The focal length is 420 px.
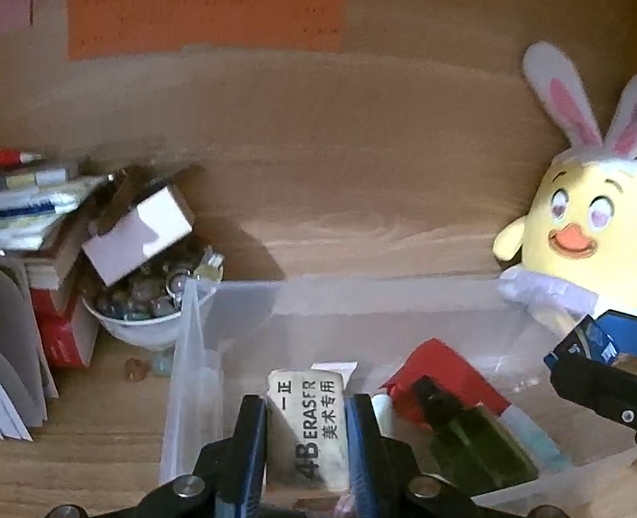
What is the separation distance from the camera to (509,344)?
319 millimetres

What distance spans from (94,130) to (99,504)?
10.35 inches

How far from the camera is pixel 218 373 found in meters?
0.263

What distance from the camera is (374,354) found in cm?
30.0

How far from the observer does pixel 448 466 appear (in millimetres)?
194

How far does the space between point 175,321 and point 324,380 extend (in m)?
0.166

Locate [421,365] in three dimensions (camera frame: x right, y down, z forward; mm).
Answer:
(69, 70, 265)

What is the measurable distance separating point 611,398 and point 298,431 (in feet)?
0.367

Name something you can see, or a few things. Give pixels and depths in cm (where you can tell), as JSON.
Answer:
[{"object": "clear plastic bin", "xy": [191, 340]}, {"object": "dark green bottle", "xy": [478, 448], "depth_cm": 19.1}, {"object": "red pack", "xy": [434, 371], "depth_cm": 26.2}]

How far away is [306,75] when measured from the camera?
0.298 metres

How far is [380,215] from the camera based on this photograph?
0.375m

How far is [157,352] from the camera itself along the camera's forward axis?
0.281 meters

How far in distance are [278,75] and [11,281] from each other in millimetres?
233

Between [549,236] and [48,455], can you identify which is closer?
[48,455]

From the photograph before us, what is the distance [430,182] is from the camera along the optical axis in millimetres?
369

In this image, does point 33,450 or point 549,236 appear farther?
point 549,236

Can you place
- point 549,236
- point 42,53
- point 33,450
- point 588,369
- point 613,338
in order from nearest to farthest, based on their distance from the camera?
point 588,369 < point 613,338 < point 33,450 < point 42,53 < point 549,236

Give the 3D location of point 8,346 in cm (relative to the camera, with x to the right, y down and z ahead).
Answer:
(-18.5, 4.7, 19.3)
